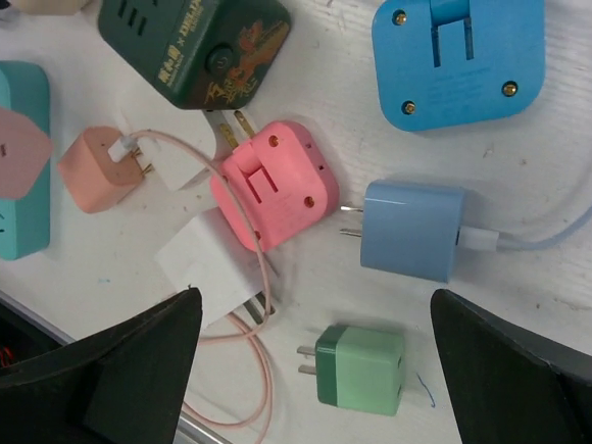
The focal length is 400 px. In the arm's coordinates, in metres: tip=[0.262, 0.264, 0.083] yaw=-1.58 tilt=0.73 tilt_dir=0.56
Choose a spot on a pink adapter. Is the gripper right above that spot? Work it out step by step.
Pink adapter: pixel (278, 174)
Spot straight below the gripper: (361, 263)
Error right in the image ≈ -0.048 m
Error up in the image ≈ 0.040 m
Image right, in the arm's axes = (cos(yaw), sin(yaw)) = (cos(-1.58), sin(-1.58)) = (-0.009, -1.000)
Image up, in the arm's axes = (-sin(yaw), cos(yaw)) = (1.000, -0.009)
Move = error right × image right + error up × image up = -0.048 × (-0.009, -1.000) + 0.040 × (1.000, -0.009) = (0.040, 0.048) m
New position = tip + move = (0.262, 0.264) + (0.040, 0.048) = (0.302, 0.312) m
Distance to move = √(0.040² + 0.048²) = 0.062 m
Lined up (within 0.02 m)? 0.062 ≥ 0.02, so no
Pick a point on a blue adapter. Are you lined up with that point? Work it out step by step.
Blue adapter: pixel (459, 61)
Spot straight below the gripper: (361, 263)
Error right in the image ≈ 0.037 m
Error up in the image ≈ 0.087 m
Image right, in the arm's axes = (cos(yaw), sin(yaw)) = (cos(-1.58), sin(-1.58)) = (-0.009, -1.000)
Image up, in the arm's axes = (-sin(yaw), cos(yaw)) = (1.000, -0.009)
Move = error right × image right + error up × image up = 0.037 × (-0.009, -1.000) + 0.087 × (1.000, -0.009) = (0.087, -0.038) m
New position = tip + move = (0.262, 0.264) + (0.087, -0.038) = (0.349, 0.226) m
Distance to move = √(0.087² + (-0.038)²) = 0.095 m
Lined up (within 0.02 m)? 0.095 ≥ 0.02, so no
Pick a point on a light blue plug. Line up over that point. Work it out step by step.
Light blue plug: pixel (17, 225)
Spot straight below the gripper: (361, 263)
Error right in the image ≈ -0.274 m
Error up in the image ≈ -0.007 m (as if seen from straight overhead; perspective puts the point's pixel above the landing spot)
Image right, in the arm's axes = (cos(yaw), sin(yaw)) = (cos(-1.58), sin(-1.58)) = (-0.009, -1.000)
Image up, in the arm's axes = (-sin(yaw), cos(yaw)) = (1.000, -0.009)
Move = error right × image right + error up × image up = -0.274 × (-0.009, -1.000) + (-0.007) × (1.000, -0.009) = (-0.005, 0.274) m
New position = tip + move = (0.262, 0.264) + (-0.005, 0.274) = (0.257, 0.538) m
Distance to move = √((-0.005)² + 0.274²) = 0.274 m
Lined up before moving (within 0.02 m)? 0.274 ≥ 0.02, so no
